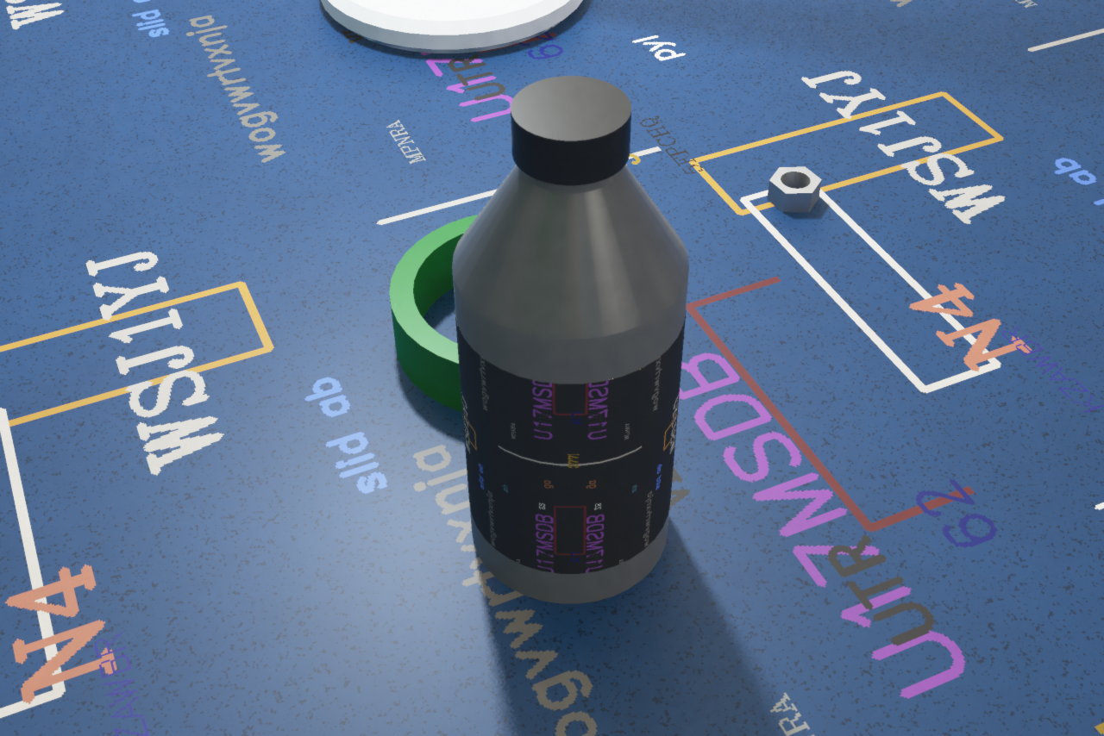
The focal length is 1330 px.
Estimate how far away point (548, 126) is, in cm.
32.2
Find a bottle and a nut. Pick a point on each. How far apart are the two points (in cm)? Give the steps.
Bottle: pixel (570, 352), depth ≈ 34.1 cm
Nut: pixel (793, 190), depth ≈ 55.7 cm
Gap in the image plane ≈ 12.0 cm
Depth gap = 55.7 - 34.1 = 21.6 cm
Distance = sqrt(gap in the image plane^2 + depth gap^2) = sqrt(12.0^2 + 21.6^2) = 24.7 cm
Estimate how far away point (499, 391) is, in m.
0.359
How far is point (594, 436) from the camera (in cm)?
36.3
